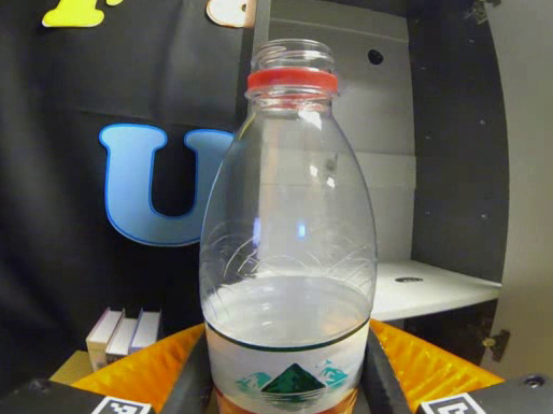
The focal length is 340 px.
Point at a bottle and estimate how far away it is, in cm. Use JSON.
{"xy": [288, 236], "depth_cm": 9.5}
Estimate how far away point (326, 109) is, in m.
0.111
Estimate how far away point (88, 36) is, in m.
0.697
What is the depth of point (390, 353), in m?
0.103
